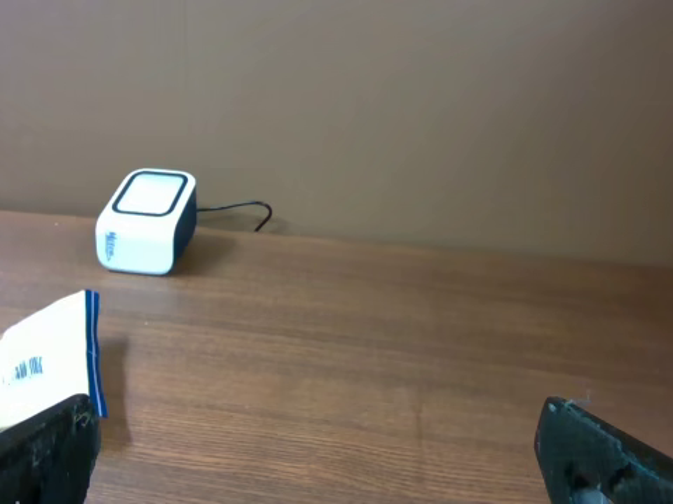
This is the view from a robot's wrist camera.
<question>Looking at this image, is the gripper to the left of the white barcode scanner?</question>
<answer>No</answer>
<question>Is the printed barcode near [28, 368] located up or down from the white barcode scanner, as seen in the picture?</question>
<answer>Down</answer>
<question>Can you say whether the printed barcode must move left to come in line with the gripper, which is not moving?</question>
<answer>No</answer>
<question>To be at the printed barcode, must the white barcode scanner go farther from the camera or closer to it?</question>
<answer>Closer</answer>
